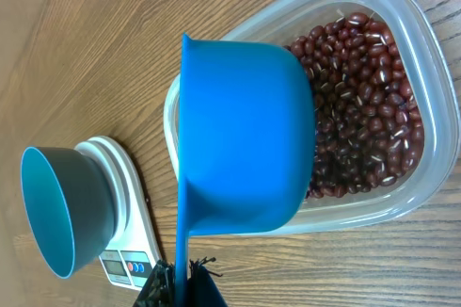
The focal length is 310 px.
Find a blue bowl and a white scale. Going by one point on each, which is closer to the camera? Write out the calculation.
Blue bowl: at (69, 203), depth ≈ 31.4 cm
White scale: at (129, 258), depth ≈ 41.3 cm
Compare the depths: 31.4 < 41.3
Closer to the camera: blue bowl
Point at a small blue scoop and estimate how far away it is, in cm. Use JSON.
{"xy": [246, 111], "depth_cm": 9.7}
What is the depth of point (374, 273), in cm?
20.8
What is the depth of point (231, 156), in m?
0.096
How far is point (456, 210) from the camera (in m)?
0.170
